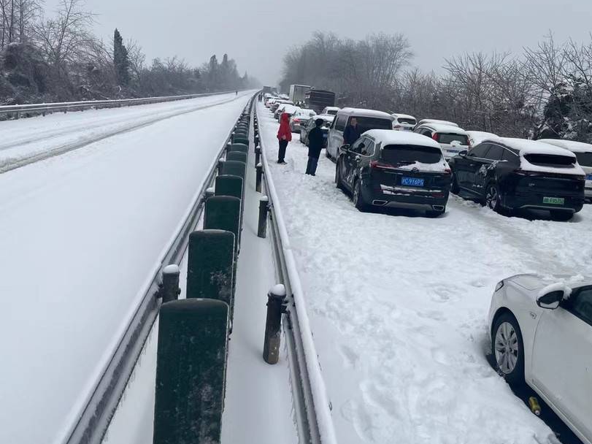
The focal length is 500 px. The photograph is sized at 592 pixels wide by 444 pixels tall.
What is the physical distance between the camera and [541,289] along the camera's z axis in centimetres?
418

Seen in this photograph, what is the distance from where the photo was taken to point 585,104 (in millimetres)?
23557

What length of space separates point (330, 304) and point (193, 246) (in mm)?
2186

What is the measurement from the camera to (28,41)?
120 ft

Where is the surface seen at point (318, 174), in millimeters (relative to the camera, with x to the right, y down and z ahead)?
(722, -1530, 15997)

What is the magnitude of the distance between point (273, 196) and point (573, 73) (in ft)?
70.9

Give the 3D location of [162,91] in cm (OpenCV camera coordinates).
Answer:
(-2070, -2022, 7735)

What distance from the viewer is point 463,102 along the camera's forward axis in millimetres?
33754

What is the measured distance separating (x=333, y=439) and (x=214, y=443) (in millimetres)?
667

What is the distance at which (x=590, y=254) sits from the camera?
28.3 feet

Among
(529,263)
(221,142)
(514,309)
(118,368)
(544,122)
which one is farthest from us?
(544,122)

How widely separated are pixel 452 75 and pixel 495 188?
1041 inches

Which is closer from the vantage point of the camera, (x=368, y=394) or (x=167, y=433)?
(x=167, y=433)

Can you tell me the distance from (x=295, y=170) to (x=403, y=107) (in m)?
31.4

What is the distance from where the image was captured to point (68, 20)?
144 feet

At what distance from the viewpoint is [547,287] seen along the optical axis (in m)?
4.02

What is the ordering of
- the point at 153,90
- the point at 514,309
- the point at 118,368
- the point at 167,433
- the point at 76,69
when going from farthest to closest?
the point at 153,90, the point at 76,69, the point at 514,309, the point at 118,368, the point at 167,433

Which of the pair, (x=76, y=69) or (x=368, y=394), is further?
(x=76, y=69)

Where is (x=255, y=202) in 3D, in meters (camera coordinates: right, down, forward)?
(-0.93, -0.44, 11.42)

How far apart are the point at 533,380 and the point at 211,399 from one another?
2.67m

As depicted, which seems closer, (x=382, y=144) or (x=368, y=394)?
(x=368, y=394)

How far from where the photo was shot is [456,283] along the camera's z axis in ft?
22.5

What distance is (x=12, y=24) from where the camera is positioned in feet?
140
